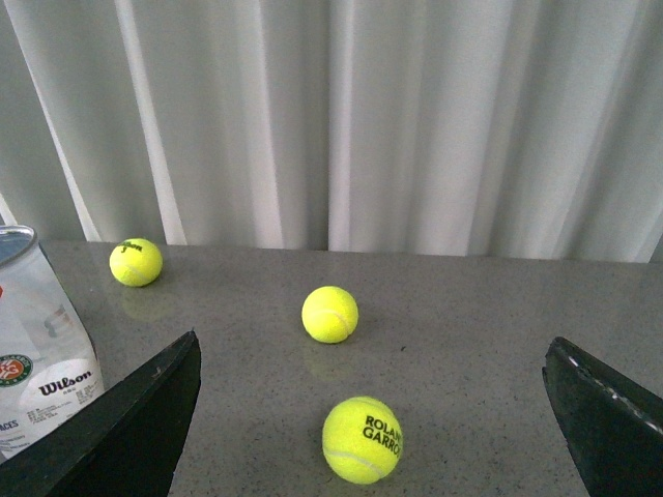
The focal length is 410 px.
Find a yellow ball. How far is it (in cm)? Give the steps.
Location: (363, 435)
Edges: (325, 458), (397, 422)
Apparent size = √((397 - 325)² + (458 - 422)²) = 80 px
Physical size ≈ 6.3 cm
Distance from the camera = focal length × physical size / apparent size = 410 × 6.3 / 80 = 32.3 cm
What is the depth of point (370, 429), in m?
0.319
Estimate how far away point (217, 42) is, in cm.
55.3
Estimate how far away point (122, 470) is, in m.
0.070
